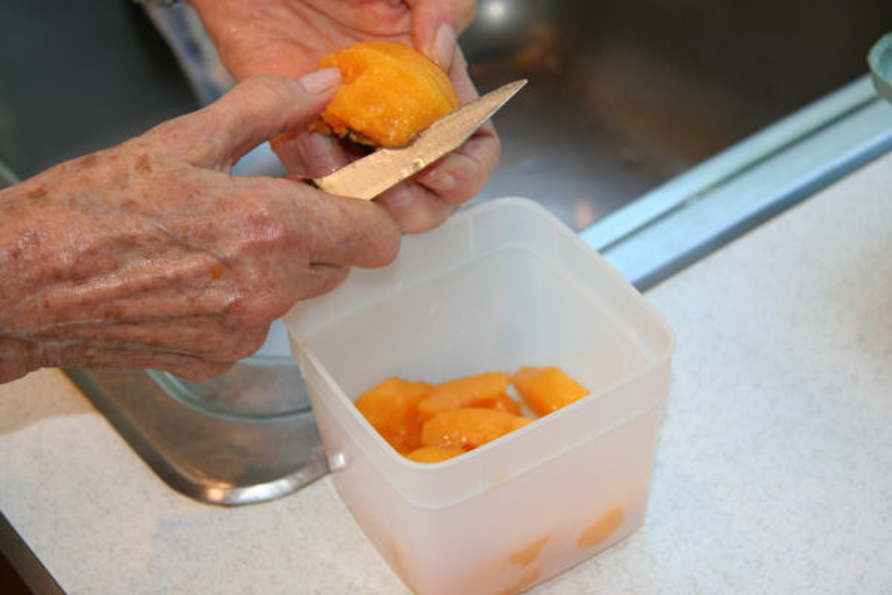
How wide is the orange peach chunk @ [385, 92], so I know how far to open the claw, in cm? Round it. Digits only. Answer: 5
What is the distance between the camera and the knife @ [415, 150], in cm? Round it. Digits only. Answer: 54
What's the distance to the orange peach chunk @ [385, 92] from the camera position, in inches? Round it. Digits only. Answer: 22
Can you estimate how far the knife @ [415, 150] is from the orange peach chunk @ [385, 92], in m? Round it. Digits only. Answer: 0.03
